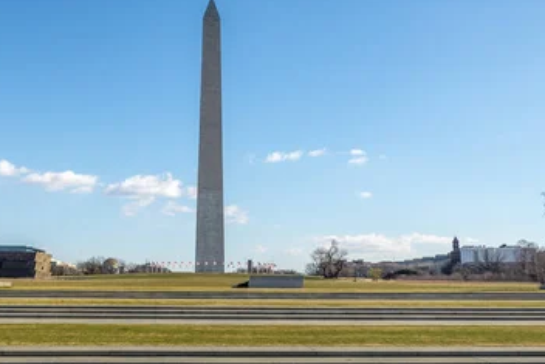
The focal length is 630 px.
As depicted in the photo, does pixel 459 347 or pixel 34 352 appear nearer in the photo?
pixel 34 352

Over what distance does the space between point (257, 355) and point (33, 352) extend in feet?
13.9

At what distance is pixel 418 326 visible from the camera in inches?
774

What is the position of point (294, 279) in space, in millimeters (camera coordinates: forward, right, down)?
(40670, 1363, 6224)

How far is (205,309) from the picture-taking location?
24.0 metres

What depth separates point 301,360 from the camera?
39.5 feet

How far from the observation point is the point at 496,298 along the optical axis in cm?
3334

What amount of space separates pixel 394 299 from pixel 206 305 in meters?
10.1

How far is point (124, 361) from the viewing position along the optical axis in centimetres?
1144

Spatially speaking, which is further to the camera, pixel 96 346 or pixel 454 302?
pixel 454 302

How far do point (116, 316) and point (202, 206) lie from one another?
23643 millimetres

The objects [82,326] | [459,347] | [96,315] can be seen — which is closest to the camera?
[459,347]

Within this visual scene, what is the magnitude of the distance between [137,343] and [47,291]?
19.4 meters

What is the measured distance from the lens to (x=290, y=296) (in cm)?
3104

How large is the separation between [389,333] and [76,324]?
8651mm

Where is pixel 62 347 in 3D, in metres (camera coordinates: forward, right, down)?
(12.46, -4.25, 3.37)

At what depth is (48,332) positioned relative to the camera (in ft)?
49.2

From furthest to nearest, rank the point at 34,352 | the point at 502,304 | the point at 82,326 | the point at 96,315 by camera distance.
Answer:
the point at 502,304, the point at 96,315, the point at 82,326, the point at 34,352

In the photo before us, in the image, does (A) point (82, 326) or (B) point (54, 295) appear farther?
(B) point (54, 295)

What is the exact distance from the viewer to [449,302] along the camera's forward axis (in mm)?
29438

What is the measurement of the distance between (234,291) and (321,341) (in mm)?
17586

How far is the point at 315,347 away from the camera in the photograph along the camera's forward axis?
13.1 m

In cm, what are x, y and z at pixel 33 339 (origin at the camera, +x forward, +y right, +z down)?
(1332, -521, 345)
